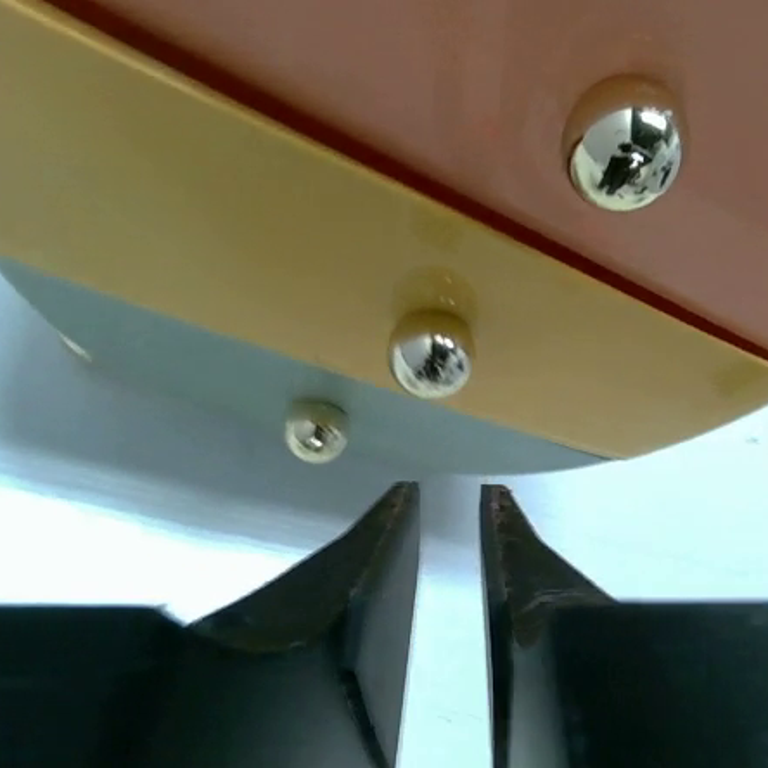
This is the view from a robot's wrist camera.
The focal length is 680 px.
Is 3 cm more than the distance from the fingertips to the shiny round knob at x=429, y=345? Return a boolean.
False
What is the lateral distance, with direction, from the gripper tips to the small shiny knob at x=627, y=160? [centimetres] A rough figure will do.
3 cm to the right to line up with the small shiny knob at x=627, y=160.
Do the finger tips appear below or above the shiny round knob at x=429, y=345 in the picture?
In the picture, the finger tips are below the shiny round knob at x=429, y=345.
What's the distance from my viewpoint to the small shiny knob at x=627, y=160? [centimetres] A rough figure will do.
It's roughly 12 cm from the lens.
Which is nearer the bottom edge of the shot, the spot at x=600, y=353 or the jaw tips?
The jaw tips are closer to the bottom edge than the spot at x=600, y=353.
